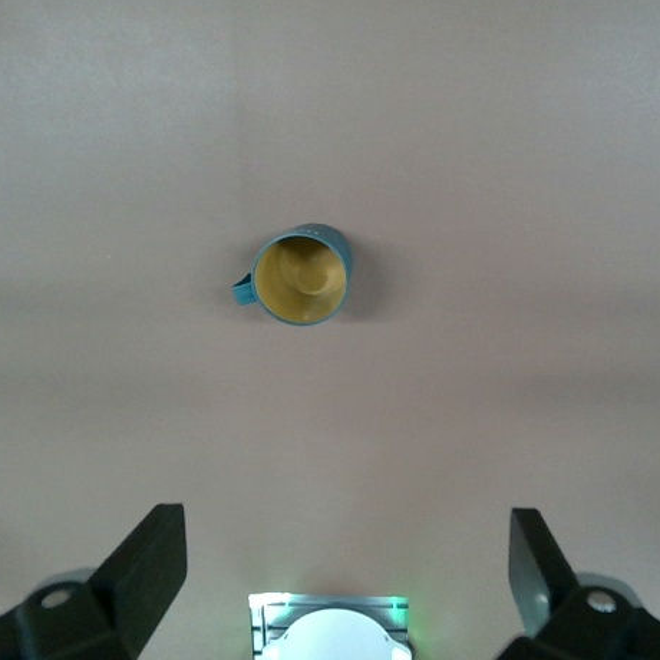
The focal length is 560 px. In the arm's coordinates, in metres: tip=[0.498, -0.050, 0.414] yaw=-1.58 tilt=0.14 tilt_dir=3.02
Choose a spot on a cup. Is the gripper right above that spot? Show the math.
Cup: pixel (297, 280)
Where the gripper would land: (381, 272)
Gap right in the image: about -0.085 m
Gap up in the image: about -0.008 m
Image right, in the arm's axes = (cos(yaw), sin(yaw)) = (cos(-1.58), sin(-1.58)) = (-0.009, -1.000)
Image up, in the arm's axes = (-sin(yaw), cos(yaw)) = (1.000, -0.009)
Move = gap right * image right + gap up * image up = -0.085 * (-0.009, -1.000) + (-0.008) * (1.000, -0.009) = (-0.007, 0.085) m
New position = tip + move = (0.498, -0.050) + (-0.007, 0.085) = (0.491, 0.035) m
Distance to move = sqrt((-0.007)^2 + 0.085^2) = 0.085 m
Lined up (within 0.02 m)? 0.085 >= 0.02, so no
